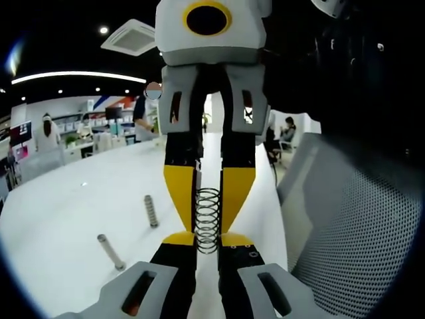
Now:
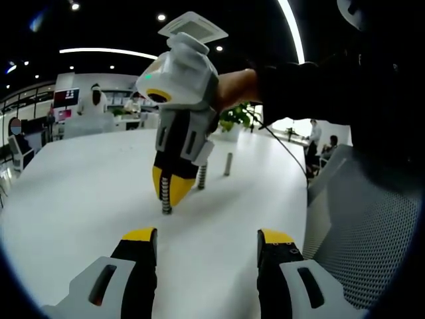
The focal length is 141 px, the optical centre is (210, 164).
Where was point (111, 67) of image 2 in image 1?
[60, 91]
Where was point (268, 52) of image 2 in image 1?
hidden
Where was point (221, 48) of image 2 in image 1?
hidden
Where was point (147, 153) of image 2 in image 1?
[97, 187]
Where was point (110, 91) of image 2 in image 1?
[61, 117]
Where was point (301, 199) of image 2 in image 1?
[272, 205]
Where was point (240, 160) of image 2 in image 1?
hidden
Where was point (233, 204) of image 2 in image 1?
hidden
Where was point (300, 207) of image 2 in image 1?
[274, 216]
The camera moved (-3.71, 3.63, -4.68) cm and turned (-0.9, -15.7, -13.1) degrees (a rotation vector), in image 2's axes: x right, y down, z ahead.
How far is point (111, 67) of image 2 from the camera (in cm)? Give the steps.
In image 1: (60, 91)
Lens distortion: too large to triangulate
Depth by eye ≈ 286.7 cm
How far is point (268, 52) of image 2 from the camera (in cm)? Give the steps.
In image 1: hidden, so can't triangulate
Depth by eye ≈ 240.4 cm
